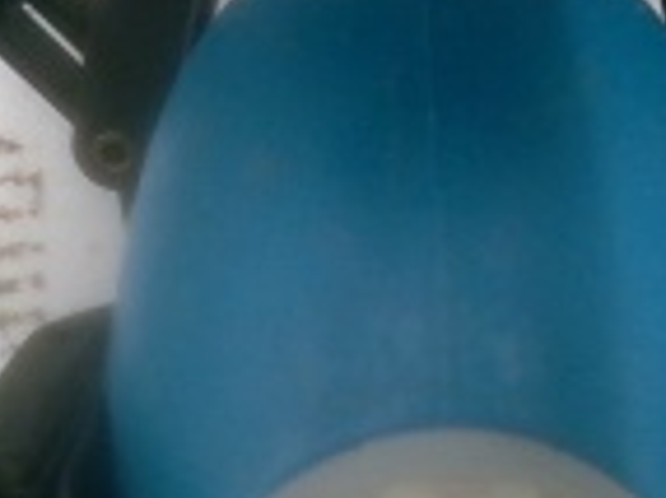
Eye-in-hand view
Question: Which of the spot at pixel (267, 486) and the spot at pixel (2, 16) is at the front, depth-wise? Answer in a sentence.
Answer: In this photo, of the spot at pixel (267, 486) and the spot at pixel (2, 16), the one closer to the camera is the spot at pixel (267, 486).

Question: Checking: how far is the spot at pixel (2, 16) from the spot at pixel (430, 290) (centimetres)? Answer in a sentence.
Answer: Between the spot at pixel (2, 16) and the spot at pixel (430, 290), the distance is 5.8 centimetres.

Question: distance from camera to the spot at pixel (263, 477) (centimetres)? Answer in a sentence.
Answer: The spot at pixel (263, 477) lies at roughly 7.2 centimetres from the camera.

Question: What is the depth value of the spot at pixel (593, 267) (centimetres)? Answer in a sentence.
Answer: The spot at pixel (593, 267) lies at roughly 7.4 centimetres from the camera.

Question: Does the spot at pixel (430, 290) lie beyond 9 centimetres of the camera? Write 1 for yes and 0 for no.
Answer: 0

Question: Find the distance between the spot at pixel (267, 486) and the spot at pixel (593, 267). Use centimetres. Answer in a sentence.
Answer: Taking depth into account, the spot at pixel (267, 486) and the spot at pixel (593, 267) are 2.8 centimetres apart.

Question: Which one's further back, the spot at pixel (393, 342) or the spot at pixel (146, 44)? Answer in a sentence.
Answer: Between the spot at pixel (393, 342) and the spot at pixel (146, 44), the greater distance from the camera belongs to the spot at pixel (146, 44).

